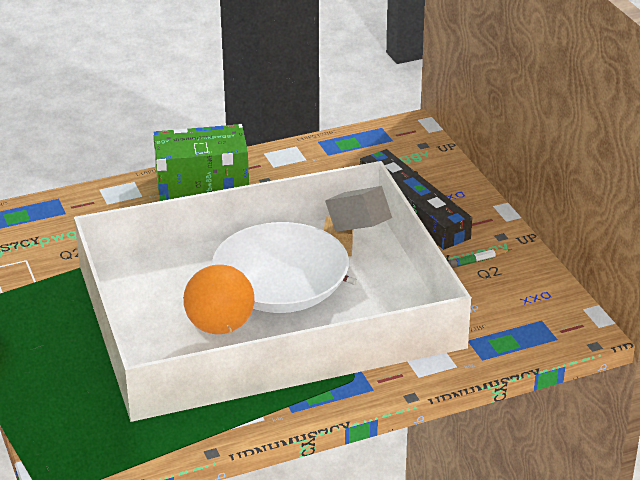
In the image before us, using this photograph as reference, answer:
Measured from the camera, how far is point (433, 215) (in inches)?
75.72

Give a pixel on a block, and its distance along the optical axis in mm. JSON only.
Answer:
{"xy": [358, 209], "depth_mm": 1836}

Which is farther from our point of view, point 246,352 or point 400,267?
point 400,267

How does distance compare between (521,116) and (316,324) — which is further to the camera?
(521,116)

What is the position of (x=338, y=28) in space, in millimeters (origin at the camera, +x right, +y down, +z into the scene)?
(49, -566, 4052)

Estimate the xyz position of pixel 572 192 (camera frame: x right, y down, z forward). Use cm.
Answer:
(30.5, -5.7, 183.1)

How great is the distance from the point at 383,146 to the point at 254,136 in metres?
1.111

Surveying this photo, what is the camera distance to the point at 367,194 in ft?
5.984

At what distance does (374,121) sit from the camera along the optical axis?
217.6 cm

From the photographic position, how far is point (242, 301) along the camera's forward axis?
67.18 inches

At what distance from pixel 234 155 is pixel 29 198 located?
28.5 cm

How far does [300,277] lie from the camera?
1864 millimetres

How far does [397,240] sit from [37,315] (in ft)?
1.515

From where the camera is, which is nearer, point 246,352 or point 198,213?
point 246,352

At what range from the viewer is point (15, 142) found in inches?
141.61

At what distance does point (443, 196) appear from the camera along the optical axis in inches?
77.08

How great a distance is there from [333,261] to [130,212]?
0.258 metres

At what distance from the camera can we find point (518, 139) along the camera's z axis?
193.7 centimetres
